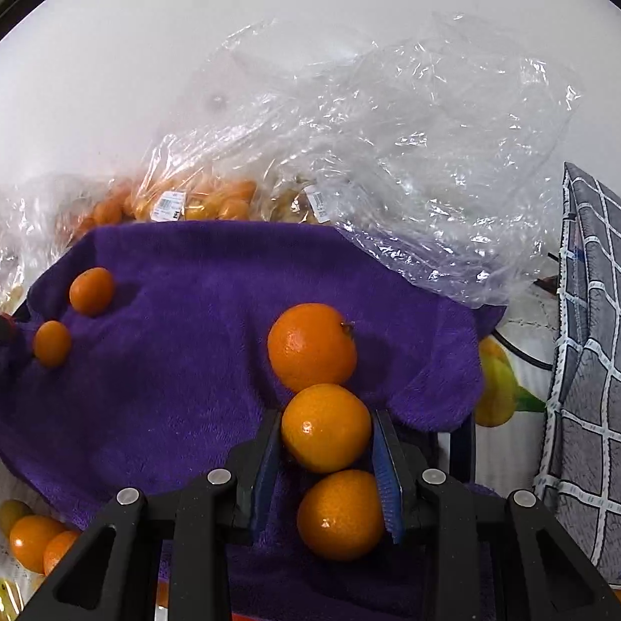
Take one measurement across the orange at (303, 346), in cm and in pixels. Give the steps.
Actual span ~ 3.7 cm
Endpoints: (268, 354), (352, 337)
Span in pixels = sqrt((352 - 268)**2 + (354 - 337)**2) = 86 px
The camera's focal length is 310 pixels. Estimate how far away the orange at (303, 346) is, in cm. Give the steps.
Distance = focal length * actual span / span in pixels = 310 * 3.7 / 86 = 13.3 cm
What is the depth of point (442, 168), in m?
0.18
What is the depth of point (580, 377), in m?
0.12
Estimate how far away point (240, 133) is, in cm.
26.2
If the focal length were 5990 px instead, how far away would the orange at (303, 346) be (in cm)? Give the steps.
Distance = focal length * actual span / span in pixels = 5990 * 3.7 / 86 = 257.7 cm
